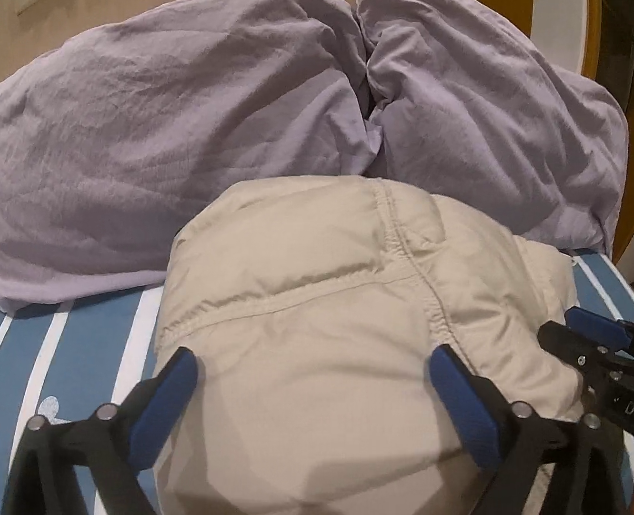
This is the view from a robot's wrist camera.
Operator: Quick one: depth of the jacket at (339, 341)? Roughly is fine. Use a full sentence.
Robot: The jacket at (339, 341) is at a depth of 11 centimeters.
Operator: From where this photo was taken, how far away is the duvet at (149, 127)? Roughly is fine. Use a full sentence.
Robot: Seen from the camera, the duvet at (149, 127) lies at a depth of 22 centimeters.
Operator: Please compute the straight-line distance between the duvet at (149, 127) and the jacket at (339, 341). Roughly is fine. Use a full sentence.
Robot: The Euclidean distance from the duvet at (149, 127) to the jacket at (339, 341) measures 24 centimeters.
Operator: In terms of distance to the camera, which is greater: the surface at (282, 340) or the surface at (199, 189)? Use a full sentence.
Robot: From the camera's viewpoint, the farther of the surface at (282, 340) and the surface at (199, 189) is the surface at (199, 189).
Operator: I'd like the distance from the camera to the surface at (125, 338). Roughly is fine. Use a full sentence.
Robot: The surface at (125, 338) is at a depth of 24 centimeters.
